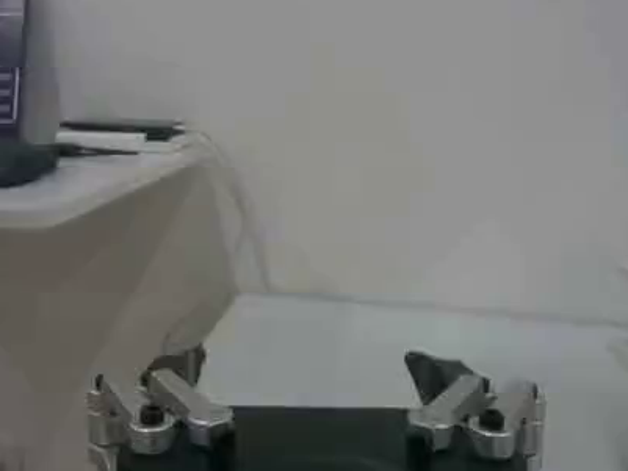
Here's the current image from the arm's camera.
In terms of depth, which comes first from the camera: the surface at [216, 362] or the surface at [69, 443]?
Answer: surface at [216, 362]
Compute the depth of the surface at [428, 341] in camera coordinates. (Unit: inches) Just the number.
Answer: 23.9
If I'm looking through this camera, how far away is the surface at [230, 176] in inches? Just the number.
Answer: 27.7
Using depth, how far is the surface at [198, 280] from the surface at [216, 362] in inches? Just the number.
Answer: 8.3
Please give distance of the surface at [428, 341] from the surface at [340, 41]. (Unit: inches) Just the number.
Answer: 14.9
